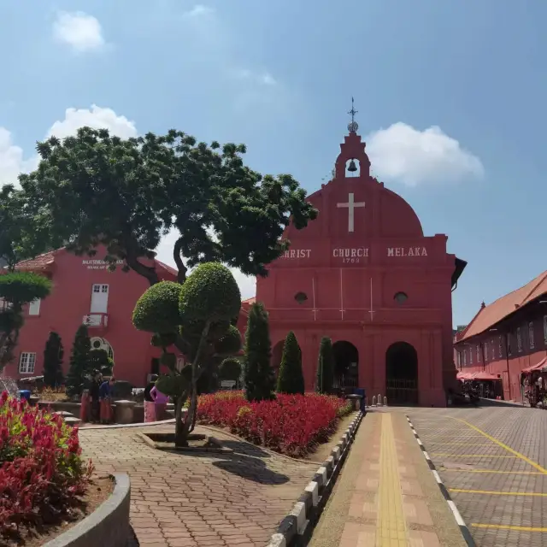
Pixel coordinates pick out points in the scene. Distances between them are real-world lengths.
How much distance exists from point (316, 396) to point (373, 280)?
43.3 ft

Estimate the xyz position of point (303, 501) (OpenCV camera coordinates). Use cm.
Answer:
(34, 254, 580)

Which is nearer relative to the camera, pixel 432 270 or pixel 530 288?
pixel 432 270

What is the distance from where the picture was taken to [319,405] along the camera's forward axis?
14102mm

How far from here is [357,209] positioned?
32.2 meters

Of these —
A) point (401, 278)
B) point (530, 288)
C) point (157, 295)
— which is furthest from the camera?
point (530, 288)

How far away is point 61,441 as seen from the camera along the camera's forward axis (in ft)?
15.0

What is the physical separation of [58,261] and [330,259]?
15.8 metres

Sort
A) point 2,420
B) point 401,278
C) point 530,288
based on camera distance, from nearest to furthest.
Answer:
point 2,420, point 401,278, point 530,288

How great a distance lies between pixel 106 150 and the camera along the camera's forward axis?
64.9ft

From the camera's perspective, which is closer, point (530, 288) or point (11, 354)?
point (11, 354)

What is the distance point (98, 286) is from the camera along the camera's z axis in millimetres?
29297

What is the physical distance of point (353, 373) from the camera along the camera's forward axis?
103ft

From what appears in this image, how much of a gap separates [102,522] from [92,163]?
17.7 m

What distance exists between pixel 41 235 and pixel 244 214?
7.79 meters

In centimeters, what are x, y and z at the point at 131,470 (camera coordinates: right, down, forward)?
(-186, 258, 680)

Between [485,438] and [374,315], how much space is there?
14.6 meters

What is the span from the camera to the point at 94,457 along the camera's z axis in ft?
24.7

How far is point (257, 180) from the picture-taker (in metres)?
21.5

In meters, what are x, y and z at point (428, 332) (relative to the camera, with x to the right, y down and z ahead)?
(8.33, 3.19, 27.94)

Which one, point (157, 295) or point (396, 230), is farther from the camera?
point (396, 230)

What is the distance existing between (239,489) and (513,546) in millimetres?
3233

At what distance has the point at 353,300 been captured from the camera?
101ft
